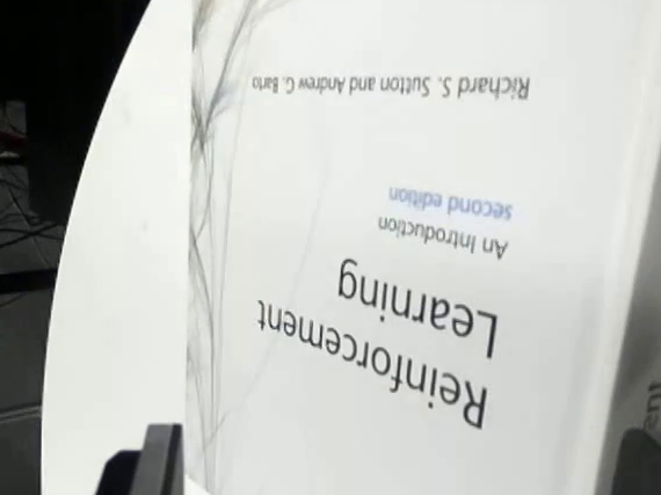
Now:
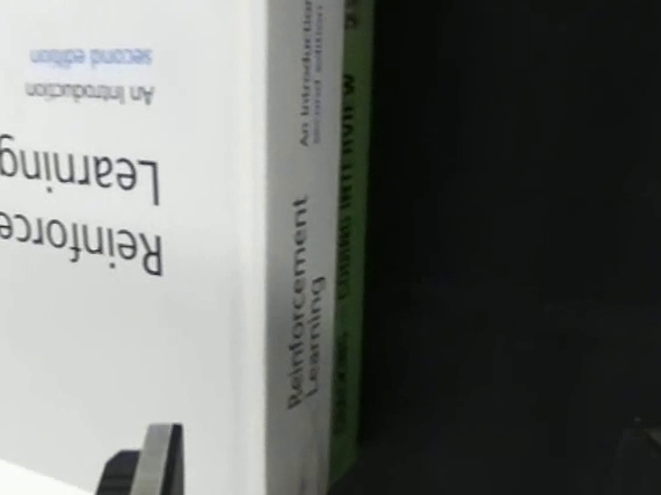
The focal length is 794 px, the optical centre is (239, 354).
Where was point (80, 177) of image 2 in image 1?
[415, 314]
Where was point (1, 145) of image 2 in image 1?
[345, 268]
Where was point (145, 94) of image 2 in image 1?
[498, 248]
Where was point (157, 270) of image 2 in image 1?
[477, 422]
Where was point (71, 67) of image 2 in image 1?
[426, 209]
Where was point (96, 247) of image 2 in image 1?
[418, 383]
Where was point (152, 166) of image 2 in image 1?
[491, 319]
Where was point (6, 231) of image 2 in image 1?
[333, 347]
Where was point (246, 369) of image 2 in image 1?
out of view
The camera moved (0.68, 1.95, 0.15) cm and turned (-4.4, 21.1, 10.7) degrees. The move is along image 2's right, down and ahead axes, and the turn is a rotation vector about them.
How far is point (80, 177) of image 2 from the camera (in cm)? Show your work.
In image 1: (415, 314)
Lens distortion: small
With the camera's turn undone = (415, 314) rotated by (4.4, -21.1, -10.7) degrees = (104, 248)
Shift in y = 248 - 177 = 71 px
Pixels from centre = 248 - 354 = -106 px
Depth = (focal length * move down - pixels from centre * move ahead) / shift = (794 * 1.95 - (-106) * 0.15) / 71 = (1548.3 - (-15.9)) / 71 = 1564.2 / 71 = 22.0 cm
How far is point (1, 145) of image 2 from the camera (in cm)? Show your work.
In image 1: (345, 268)
Lens distortion: small
With the camera's turn undone = (345, 268) rotated by (4.4, -21.1, -10.7) degrees = (25, 212)
Shift in y = 212 - 145 = 67 px
Pixels from centre = 212 - 354 = -142 px
Depth = (focal length * move down - pixels from centre * move ahead) / shift = (794 * 1.95 - (-142) * 0.15) / 67 = (1548.3 - (-21.3)) / 67 = 1569.6 / 67 = 23.4 cm
